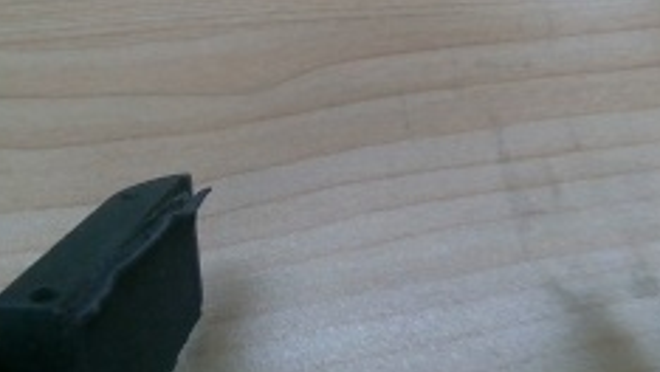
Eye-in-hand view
Compare the depth of pixel <86, 280> and pixel <647, 353>. Which is farther?
a) pixel <86, 280> b) pixel <647, 353>
b
Give me the depth of pixel <582, 153>.
a) 41.4 cm b) 23.0 cm c) 74.6 cm d) 12.7 cm
d
Let me know the depth of pixel <542, 4>.
a) 14.7 cm b) 23.2 cm
a
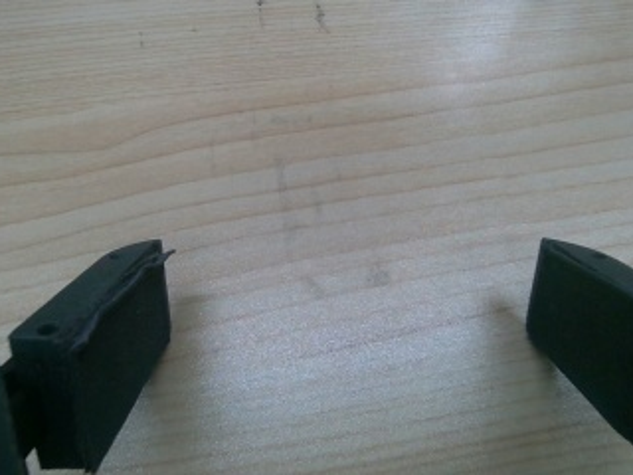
Compare the depth of pixel <596, 212> and pixel <455, 375>. Which is farther?
a) pixel <455, 375> b) pixel <596, 212>
b
Give me the depth of pixel <535, 410>.
a) 4.8 cm b) 9.7 cm
b
Let me know the depth of pixel <250, 432>.
a) 4.7 cm b) 9.3 cm
b
